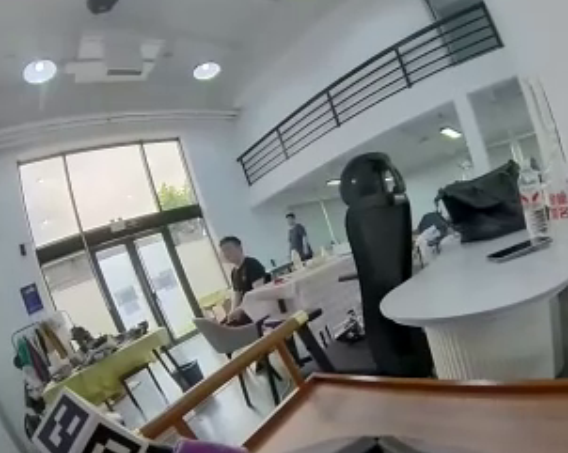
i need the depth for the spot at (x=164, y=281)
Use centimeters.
The spot at (x=164, y=281) sits about 563 centimeters away.
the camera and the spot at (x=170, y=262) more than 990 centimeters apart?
No
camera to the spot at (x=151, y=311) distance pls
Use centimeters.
It's roughly 539 centimeters from the lens.
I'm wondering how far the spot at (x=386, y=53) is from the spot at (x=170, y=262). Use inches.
Best guess: 207 inches.
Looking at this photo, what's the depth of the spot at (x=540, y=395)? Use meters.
Its depth is about 0.20 meters.
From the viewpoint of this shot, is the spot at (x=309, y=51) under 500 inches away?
Yes
